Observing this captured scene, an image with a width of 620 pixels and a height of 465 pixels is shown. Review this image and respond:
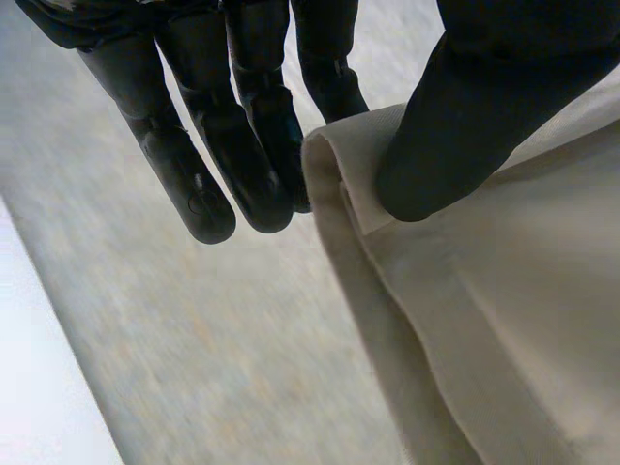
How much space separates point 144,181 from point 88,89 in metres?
0.28

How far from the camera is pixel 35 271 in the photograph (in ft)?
2.45

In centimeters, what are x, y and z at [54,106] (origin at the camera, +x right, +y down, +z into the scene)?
(-57.9, -29.3, 85.1)

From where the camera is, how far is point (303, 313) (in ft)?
2.37

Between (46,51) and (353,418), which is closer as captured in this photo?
(353,418)

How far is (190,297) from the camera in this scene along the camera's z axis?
0.73 meters

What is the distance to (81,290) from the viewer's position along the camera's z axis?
73.7cm

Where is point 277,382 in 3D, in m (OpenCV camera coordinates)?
(-0.060, 0.266, 0.687)

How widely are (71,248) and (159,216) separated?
7.31 inches

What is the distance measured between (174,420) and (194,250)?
312 millimetres

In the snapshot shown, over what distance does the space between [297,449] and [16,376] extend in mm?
502

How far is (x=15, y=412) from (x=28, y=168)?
0.49 meters

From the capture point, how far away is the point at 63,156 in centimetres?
81.7

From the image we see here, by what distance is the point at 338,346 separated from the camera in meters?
0.71

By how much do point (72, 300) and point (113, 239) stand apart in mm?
139

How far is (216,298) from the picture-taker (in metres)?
0.73

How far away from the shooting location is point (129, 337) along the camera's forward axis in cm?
71.1

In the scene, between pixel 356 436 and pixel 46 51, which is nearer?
pixel 356 436

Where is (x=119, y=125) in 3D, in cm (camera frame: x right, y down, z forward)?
(-42.2, -24.4, 83.4)

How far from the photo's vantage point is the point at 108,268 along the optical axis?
29.49 inches
